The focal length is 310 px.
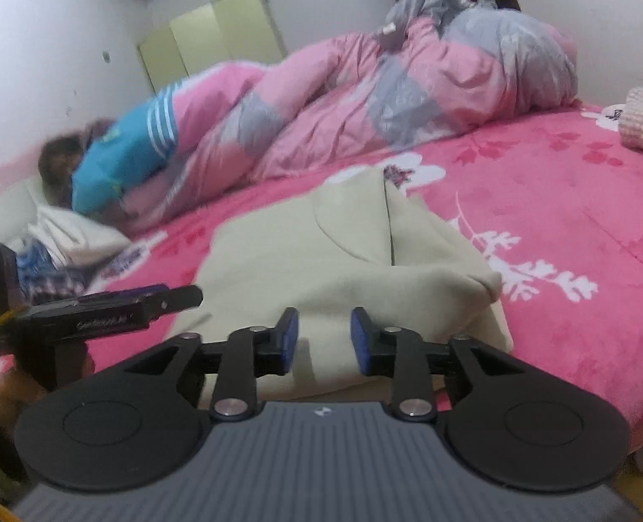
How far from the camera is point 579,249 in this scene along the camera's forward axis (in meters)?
0.188

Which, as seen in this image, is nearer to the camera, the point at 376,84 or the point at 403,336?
the point at 403,336

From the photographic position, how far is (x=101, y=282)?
1.957 ft

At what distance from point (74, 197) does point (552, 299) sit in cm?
107.6

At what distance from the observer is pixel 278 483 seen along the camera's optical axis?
1.53 inches

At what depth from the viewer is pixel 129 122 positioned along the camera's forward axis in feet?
2.260

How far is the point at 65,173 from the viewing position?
0.901 meters

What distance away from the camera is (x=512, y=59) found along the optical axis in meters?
0.469

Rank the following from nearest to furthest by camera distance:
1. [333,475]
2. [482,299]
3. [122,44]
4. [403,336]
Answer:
[333,475], [403,336], [482,299], [122,44]

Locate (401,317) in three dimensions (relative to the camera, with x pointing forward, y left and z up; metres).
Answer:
(0.129, -0.034, -0.024)

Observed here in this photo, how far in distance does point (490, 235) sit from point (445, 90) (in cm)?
43.8

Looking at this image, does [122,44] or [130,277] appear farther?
[122,44]

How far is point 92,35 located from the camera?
1.270m

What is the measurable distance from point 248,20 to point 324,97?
1.724 m

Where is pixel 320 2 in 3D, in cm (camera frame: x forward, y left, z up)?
(194.9, 0.8, 214.3)

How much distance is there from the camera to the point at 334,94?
76.8cm

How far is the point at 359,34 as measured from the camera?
2.586 feet

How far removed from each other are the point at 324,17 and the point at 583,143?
2498 millimetres

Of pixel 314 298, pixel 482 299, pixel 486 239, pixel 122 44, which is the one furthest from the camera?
pixel 122 44

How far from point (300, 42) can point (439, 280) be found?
2.705 metres

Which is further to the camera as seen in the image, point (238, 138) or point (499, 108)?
point (238, 138)

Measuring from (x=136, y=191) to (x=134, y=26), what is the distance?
2289mm

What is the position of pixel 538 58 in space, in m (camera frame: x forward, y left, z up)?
(0.451, -0.478, 0.434)
